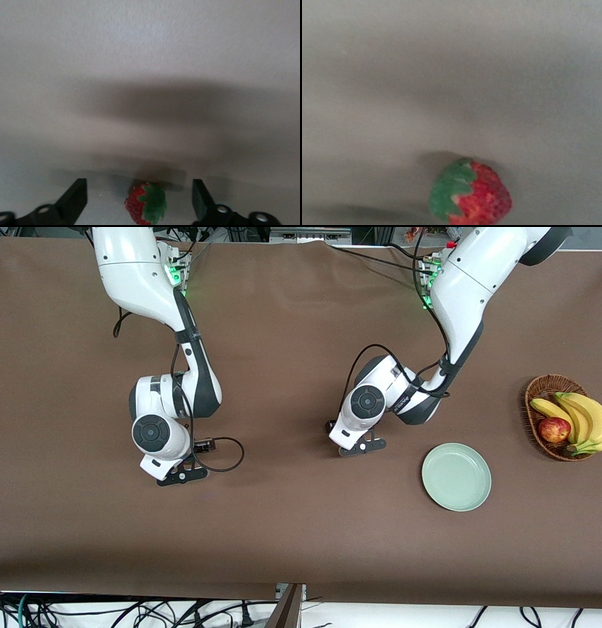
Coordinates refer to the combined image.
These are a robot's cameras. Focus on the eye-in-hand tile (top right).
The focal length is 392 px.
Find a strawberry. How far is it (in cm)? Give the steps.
Position in the image: (471, 198)
Edge pixels: (442, 171), (495, 224)
Apparent size = sqrt((495 - 442)^2 + (224 - 171)^2) = 75 px
True size: about 3.2 cm
Depth = focal length * true size / apparent size = 392 * 3.2 / 75 = 16.7 cm
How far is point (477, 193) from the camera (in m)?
0.160
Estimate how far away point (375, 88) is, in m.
0.171
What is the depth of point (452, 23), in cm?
16.5
